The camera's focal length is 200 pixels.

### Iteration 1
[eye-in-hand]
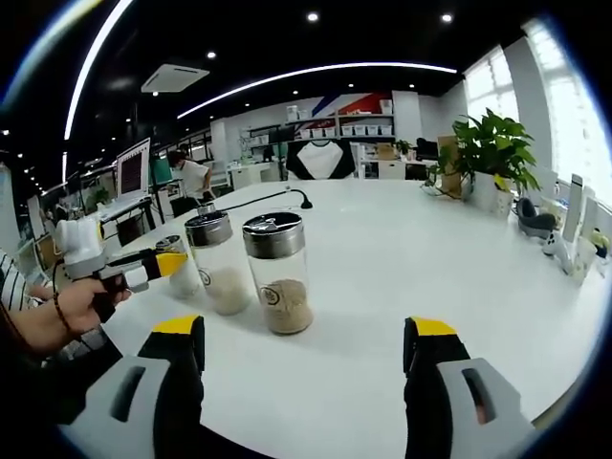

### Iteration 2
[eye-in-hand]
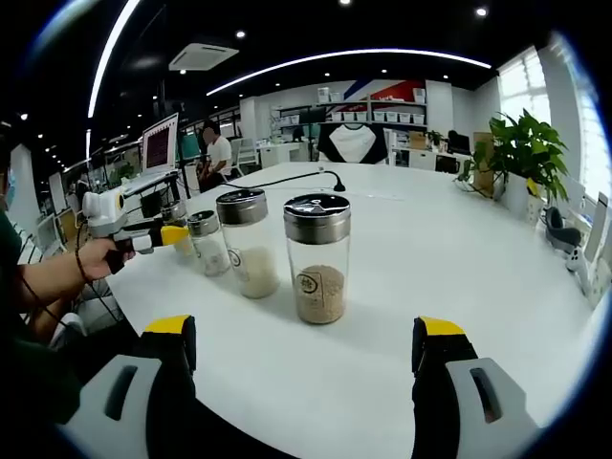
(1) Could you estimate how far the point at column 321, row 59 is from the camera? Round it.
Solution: 139 in
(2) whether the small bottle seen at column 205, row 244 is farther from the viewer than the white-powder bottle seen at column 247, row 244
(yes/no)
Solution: yes
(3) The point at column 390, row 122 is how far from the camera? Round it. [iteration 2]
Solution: 155 in
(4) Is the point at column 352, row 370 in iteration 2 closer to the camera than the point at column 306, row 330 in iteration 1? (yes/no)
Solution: yes
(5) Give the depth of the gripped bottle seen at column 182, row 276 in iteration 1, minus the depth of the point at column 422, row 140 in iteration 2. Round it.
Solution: -80 in
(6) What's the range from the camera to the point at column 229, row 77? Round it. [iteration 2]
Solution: 141 in
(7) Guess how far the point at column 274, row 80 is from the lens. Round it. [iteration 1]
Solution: 157 in
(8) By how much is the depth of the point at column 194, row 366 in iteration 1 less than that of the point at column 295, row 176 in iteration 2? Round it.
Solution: 30 in
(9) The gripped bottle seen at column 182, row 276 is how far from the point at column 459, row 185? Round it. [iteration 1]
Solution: 35 in
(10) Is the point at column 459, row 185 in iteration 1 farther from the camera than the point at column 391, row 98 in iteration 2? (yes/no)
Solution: no
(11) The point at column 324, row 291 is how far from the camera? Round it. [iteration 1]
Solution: 10 in
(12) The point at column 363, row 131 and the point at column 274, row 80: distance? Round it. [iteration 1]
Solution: 101 in
